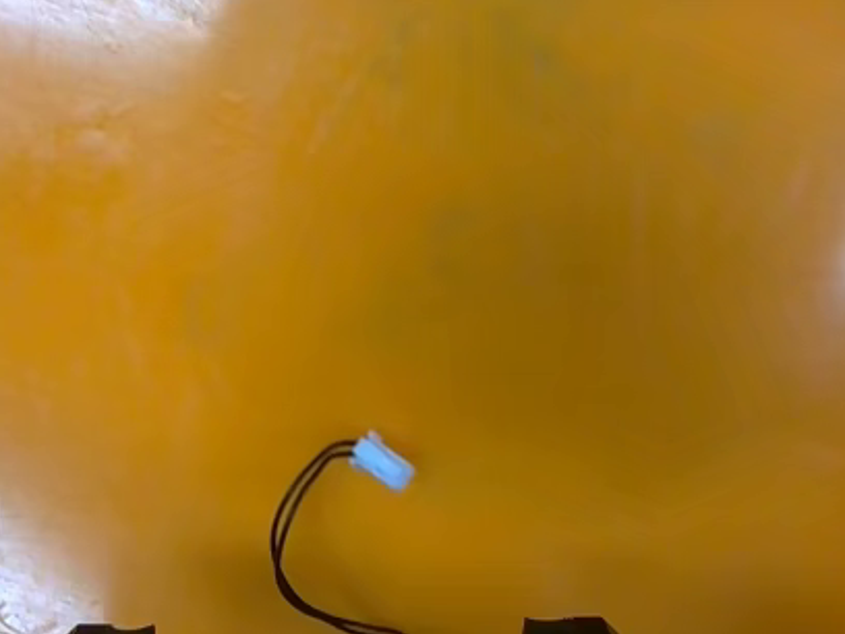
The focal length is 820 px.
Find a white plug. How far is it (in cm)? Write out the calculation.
Pixel: (380, 463)
Endpoints: (357, 444), (406, 486)
Size in the image = sqrt((406 - 357)**2 + (486 - 444)**2) = 65 px
Actual size ~ 1.0 cm
Distance = focal length * actual size / size in the image = 820 * 1.0 / 65 = 12.6 cm
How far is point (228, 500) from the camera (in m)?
0.12
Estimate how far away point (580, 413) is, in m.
0.12
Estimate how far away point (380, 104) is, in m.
0.11
